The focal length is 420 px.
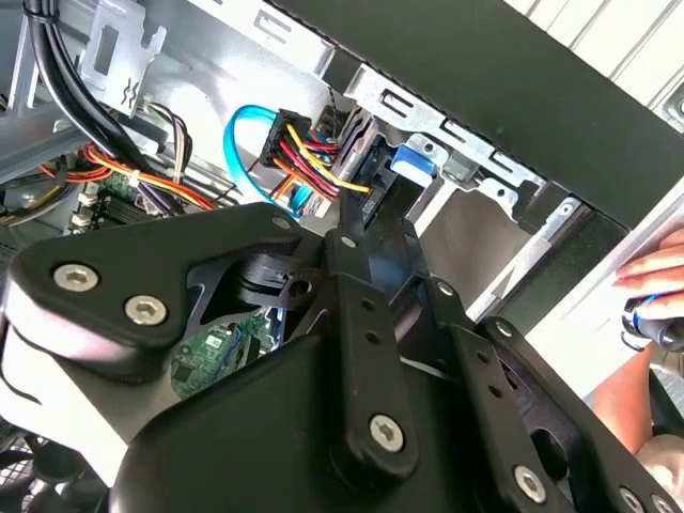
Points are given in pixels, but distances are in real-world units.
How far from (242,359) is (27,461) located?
0.182 m

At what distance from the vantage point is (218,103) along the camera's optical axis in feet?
1.011

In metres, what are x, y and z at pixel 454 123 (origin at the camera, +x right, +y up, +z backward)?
(0.039, 0.045, -0.146)

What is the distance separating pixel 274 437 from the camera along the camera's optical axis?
0.063 metres

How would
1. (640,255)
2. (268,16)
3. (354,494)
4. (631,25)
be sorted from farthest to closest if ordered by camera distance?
(640,255)
(631,25)
(268,16)
(354,494)

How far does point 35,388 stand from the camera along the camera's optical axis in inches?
2.79

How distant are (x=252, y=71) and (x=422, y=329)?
25.2 cm

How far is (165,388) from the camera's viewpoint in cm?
6.9

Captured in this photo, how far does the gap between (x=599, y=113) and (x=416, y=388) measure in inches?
4.60

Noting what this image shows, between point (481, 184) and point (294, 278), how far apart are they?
0.317 ft

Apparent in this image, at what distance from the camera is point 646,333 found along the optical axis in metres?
0.370

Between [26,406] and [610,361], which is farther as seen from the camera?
[610,361]

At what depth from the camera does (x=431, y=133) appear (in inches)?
5.90

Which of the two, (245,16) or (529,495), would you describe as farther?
(245,16)

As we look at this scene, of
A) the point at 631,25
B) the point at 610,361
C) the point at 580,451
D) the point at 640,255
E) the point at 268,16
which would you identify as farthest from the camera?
the point at 610,361

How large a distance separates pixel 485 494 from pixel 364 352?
30 millimetres

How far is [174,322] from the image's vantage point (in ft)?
0.226

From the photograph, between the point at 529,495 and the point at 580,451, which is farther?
the point at 580,451

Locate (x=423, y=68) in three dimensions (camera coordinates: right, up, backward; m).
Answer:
(0.026, 0.059, -0.135)

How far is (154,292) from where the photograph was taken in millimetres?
72

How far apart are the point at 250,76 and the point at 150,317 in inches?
10.63

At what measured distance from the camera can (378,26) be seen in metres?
0.129

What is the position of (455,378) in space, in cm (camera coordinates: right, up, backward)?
(2.4, -2.6, -8.8)
